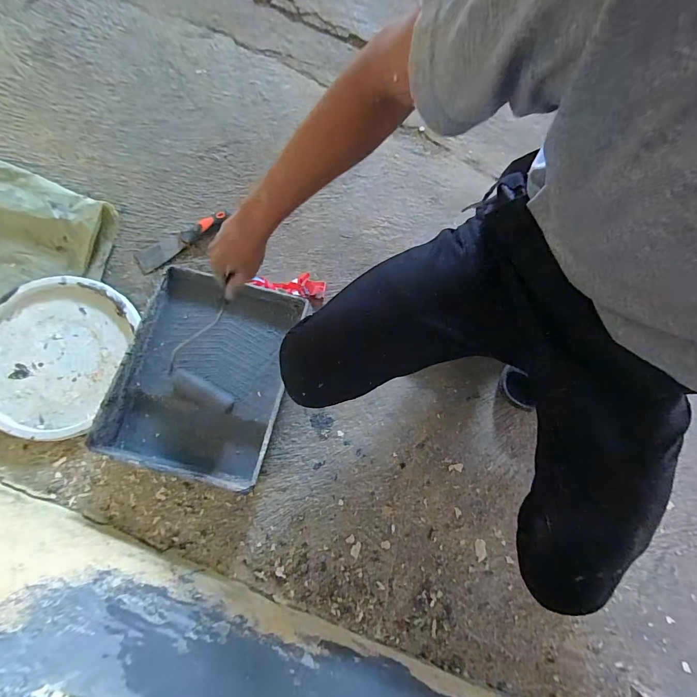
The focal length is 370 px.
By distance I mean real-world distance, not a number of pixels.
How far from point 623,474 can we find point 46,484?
0.927 metres

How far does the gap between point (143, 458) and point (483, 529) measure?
0.615 metres

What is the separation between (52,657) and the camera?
1.235ft

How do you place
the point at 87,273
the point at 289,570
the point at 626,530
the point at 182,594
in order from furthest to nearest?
the point at 87,273 > the point at 289,570 > the point at 182,594 > the point at 626,530

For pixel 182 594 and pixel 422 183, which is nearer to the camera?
pixel 182 594

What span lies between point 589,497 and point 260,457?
1.599ft

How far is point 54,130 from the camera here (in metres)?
0.803

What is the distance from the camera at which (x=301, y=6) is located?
2.832 ft

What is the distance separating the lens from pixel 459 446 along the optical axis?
0.701 meters

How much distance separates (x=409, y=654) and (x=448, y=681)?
6.8 centimetres

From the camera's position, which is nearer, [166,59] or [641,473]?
[641,473]

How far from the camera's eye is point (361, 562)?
25.79 inches

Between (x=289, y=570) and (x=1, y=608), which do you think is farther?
(x=289, y=570)

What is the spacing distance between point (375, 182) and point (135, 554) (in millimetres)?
822

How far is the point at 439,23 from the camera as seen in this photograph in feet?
0.691

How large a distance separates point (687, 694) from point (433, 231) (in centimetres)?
96.2

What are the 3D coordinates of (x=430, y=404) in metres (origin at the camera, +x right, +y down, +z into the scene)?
(0.159, 0.108, 0.715)

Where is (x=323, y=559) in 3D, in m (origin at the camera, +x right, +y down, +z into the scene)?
(-0.044, 0.371, 0.649)

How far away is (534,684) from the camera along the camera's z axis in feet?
2.079

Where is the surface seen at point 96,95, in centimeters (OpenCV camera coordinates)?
(-55.8, -56.2, 81.8)

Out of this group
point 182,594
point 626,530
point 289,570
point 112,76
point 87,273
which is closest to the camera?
point 626,530

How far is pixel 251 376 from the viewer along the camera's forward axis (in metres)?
0.675

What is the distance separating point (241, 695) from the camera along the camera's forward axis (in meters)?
0.425
